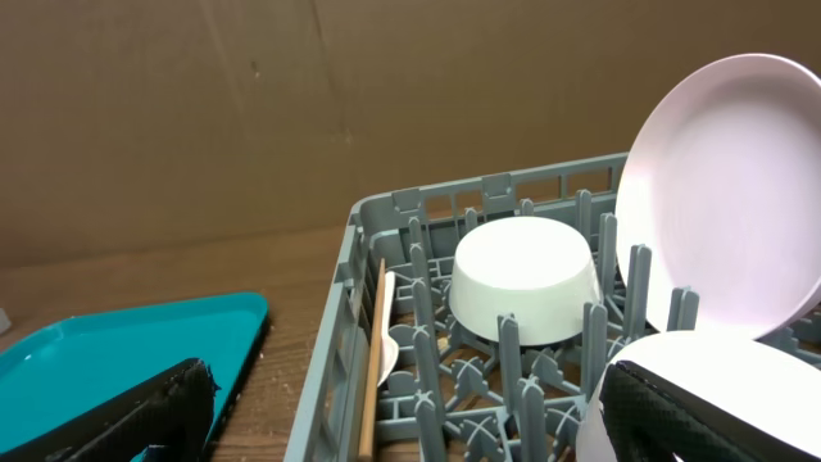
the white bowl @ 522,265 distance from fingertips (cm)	21
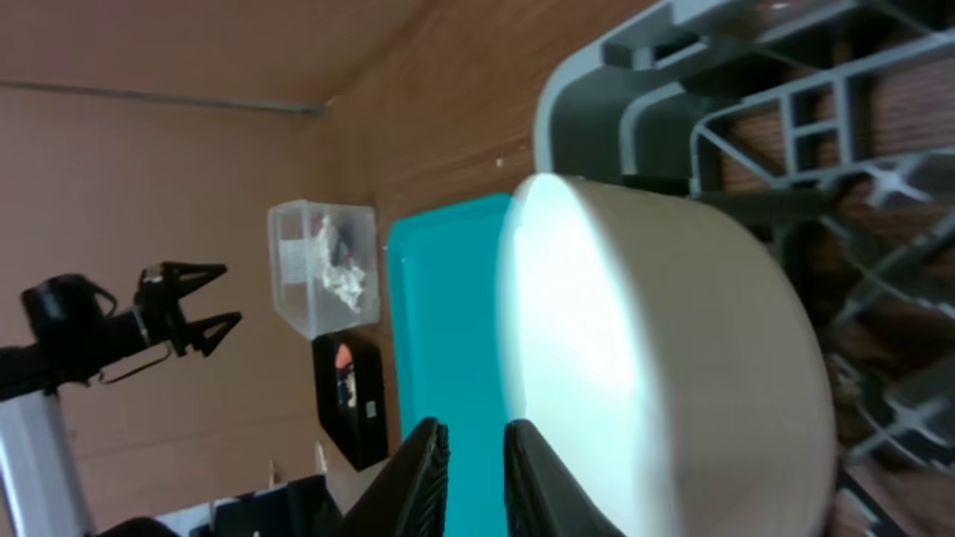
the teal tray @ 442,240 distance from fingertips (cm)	40
